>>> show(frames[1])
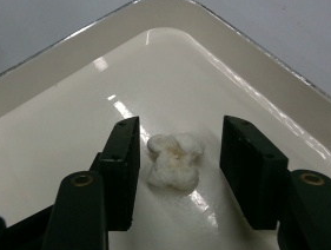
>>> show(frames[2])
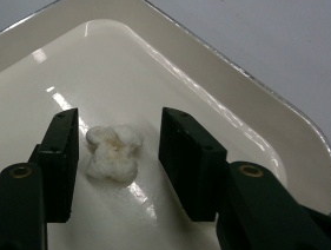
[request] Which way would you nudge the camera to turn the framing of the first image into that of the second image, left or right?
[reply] right
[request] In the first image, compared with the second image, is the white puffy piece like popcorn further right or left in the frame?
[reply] right
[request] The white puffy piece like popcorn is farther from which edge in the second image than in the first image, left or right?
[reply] right
